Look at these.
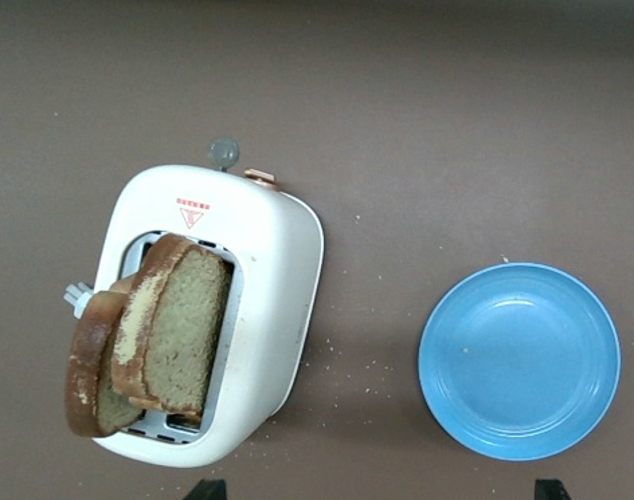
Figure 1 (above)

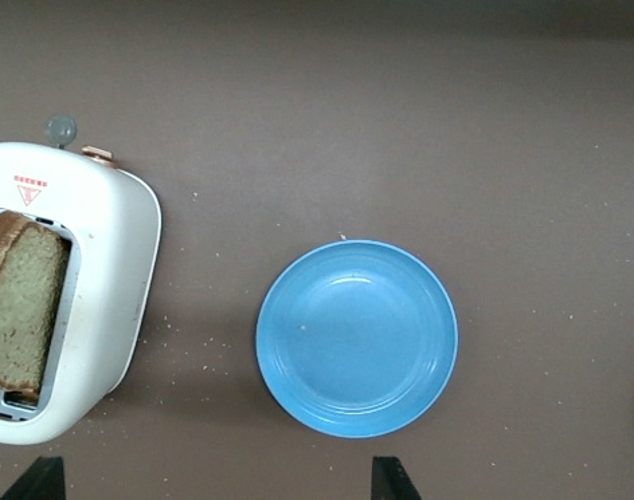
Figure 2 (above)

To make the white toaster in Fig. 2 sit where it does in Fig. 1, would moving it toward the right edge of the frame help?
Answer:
yes
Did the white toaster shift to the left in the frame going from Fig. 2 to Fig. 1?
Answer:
no
